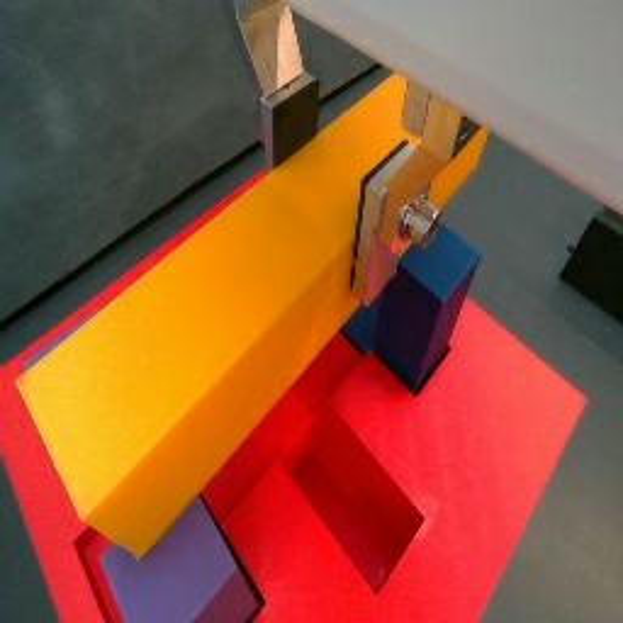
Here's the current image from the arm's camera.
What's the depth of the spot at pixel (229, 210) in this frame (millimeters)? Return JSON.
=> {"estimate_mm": 124}
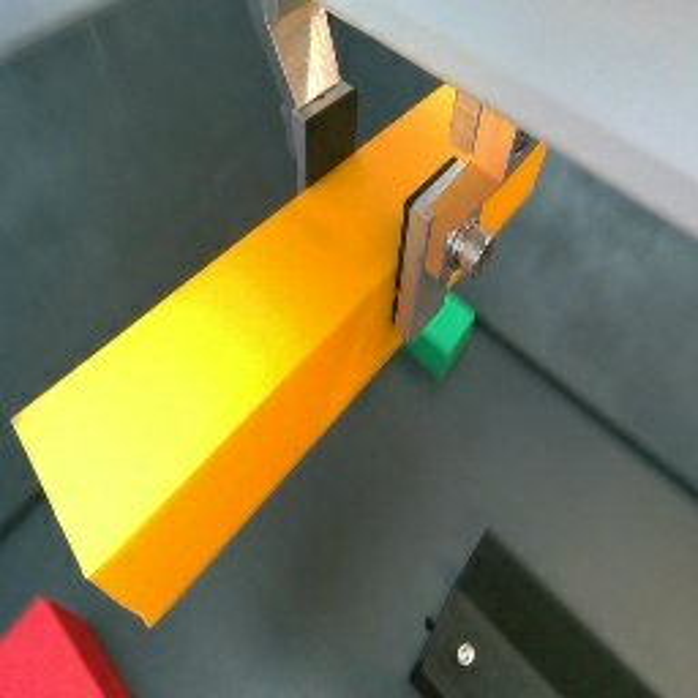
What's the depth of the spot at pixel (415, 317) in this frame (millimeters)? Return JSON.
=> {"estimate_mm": 145}
